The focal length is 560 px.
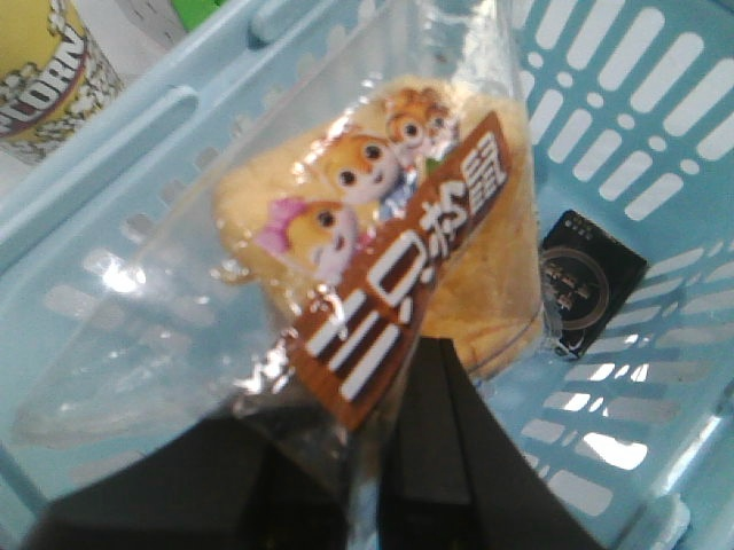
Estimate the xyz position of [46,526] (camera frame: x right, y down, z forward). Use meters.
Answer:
(-0.034, 0.029, 0.060)

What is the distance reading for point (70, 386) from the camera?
0.203 meters

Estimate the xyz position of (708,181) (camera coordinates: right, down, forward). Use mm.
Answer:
(165, -33, 275)

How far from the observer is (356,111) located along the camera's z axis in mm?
119

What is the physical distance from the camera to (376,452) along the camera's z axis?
3.49 inches

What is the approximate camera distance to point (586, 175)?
1.115ft

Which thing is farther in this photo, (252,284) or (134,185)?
(134,185)

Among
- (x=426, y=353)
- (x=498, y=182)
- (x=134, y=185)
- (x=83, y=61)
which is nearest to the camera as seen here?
(x=426, y=353)

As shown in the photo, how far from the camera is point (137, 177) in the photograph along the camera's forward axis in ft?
0.679

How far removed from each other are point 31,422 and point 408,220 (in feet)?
0.522

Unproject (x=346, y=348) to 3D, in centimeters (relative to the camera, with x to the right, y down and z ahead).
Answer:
(-0.3, 1.6, 9.2)

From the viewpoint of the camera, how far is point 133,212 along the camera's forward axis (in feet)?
0.710

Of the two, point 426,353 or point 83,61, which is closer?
point 426,353

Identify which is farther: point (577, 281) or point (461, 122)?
point (577, 281)

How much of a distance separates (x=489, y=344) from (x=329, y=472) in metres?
0.073

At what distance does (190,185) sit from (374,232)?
147 mm

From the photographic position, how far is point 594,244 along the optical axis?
331 millimetres

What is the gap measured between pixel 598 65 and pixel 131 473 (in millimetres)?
276

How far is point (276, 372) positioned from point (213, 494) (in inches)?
0.96

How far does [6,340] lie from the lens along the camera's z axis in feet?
0.637

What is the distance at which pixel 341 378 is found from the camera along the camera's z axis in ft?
0.294

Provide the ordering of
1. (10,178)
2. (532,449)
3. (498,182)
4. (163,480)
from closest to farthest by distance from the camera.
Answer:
(163,480), (498,182), (532,449), (10,178)
